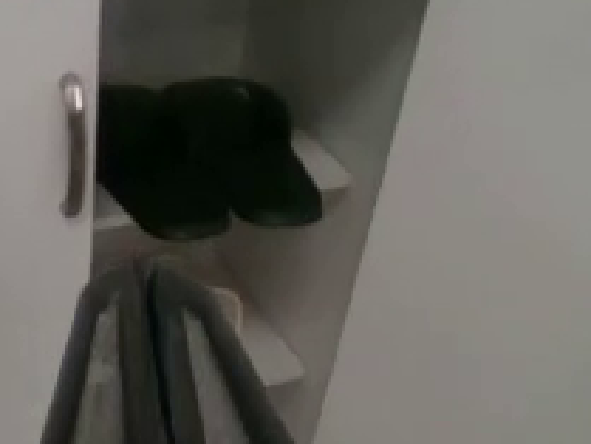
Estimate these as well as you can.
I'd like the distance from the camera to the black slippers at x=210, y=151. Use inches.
It's about 26.8 inches away.
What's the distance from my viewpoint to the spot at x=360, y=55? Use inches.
Estimated at 26.7 inches.
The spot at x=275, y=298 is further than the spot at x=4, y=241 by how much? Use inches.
Roughly 13.9 inches.
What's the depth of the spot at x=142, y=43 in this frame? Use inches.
Roughly 30.6 inches from the viewpoint.
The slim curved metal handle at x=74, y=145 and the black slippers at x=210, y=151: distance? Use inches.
The distance is about 8.3 inches.
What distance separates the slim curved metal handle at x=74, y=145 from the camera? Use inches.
18.8 inches from the camera.
